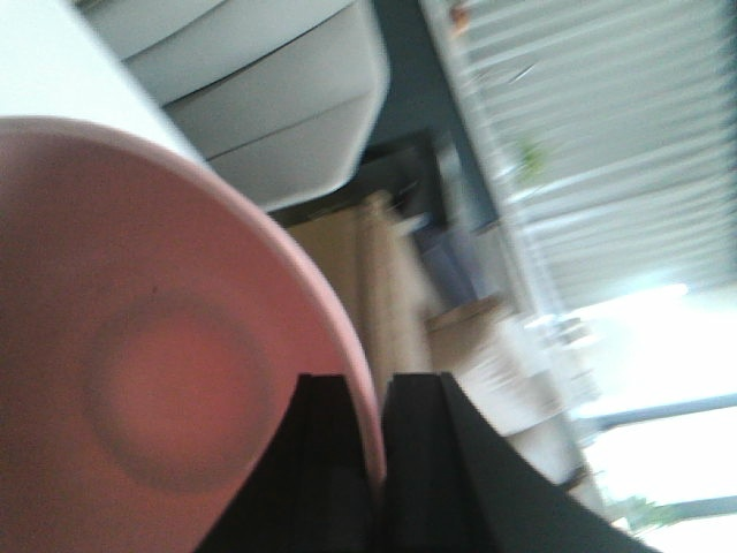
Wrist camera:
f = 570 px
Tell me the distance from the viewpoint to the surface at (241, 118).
The surface at (241, 118) sits about 108.3 cm away.
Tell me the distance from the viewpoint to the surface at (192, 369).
The surface at (192, 369) sits about 16.2 cm away.
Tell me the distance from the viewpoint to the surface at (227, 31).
The surface at (227, 31) sits about 99.3 cm away.
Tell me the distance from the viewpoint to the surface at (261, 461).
The surface at (261, 461) sits about 8.4 cm away.
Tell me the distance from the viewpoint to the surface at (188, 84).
The surface at (188, 84) sits about 105.5 cm away.
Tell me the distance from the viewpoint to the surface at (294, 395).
The surface at (294, 395) sits about 10.0 cm away.
